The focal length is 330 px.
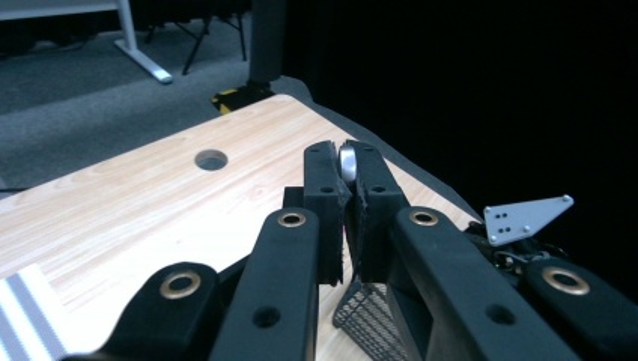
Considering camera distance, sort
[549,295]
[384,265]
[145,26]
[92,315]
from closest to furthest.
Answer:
[549,295] → [384,265] → [92,315] → [145,26]

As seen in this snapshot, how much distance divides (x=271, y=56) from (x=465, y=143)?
996 mm

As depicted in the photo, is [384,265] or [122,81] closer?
[384,265]

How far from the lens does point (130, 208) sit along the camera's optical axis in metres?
0.422

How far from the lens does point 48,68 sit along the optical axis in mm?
1711

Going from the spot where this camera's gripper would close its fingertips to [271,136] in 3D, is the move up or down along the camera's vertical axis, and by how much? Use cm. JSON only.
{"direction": "up", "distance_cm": 7.6}

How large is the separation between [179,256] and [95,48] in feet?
6.973

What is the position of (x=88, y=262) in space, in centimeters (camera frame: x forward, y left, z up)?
(36.3, 25.9, -9.1)

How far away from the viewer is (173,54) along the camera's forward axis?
205.7 centimetres

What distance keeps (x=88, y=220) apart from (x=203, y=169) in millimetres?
163

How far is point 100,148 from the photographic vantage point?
4.544ft

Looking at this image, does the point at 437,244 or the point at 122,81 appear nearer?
the point at 437,244

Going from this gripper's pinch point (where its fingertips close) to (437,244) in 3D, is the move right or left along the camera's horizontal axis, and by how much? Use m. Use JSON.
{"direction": "right", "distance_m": 0.020}

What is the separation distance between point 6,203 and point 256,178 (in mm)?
305

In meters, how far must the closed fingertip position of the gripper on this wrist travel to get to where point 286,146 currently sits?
0.475

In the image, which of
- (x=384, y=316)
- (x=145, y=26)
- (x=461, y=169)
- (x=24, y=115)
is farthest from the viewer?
(x=145, y=26)

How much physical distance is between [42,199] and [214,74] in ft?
5.709

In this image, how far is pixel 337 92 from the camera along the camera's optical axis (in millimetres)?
1479

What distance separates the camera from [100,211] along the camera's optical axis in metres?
0.411

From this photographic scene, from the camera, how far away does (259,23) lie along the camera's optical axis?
1.469 meters

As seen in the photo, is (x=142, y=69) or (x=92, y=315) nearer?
(x=92, y=315)

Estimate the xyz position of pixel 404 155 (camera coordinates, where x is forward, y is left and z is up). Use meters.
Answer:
(1.278, -0.331, 0.099)

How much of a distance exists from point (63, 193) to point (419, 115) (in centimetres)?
104.9

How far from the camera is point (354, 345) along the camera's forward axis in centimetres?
35.8

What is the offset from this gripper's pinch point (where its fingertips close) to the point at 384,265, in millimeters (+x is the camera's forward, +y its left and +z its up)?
(-17, -13, -28)

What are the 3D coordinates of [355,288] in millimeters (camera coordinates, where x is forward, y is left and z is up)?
(376, -42, -123)

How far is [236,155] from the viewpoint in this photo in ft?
1.750
